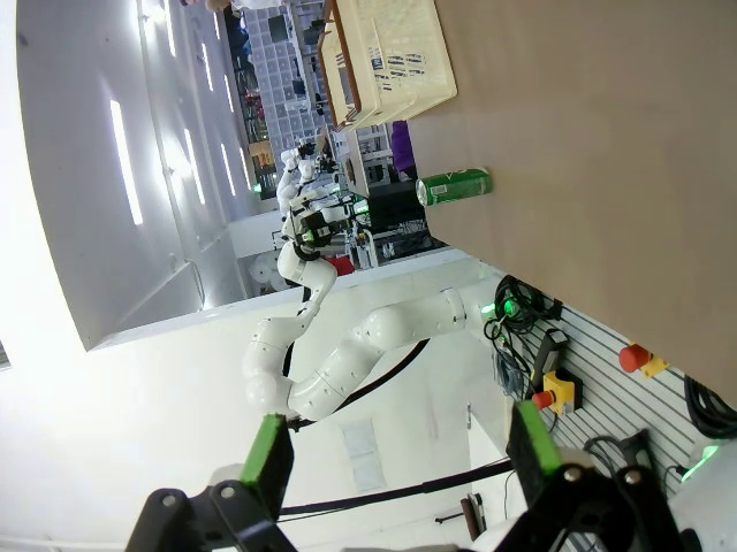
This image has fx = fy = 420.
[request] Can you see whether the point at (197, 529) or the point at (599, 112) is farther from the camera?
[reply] The point at (599, 112)
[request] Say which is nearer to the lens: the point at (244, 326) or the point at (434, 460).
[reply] The point at (244, 326)
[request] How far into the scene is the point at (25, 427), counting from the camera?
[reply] 1.90 metres
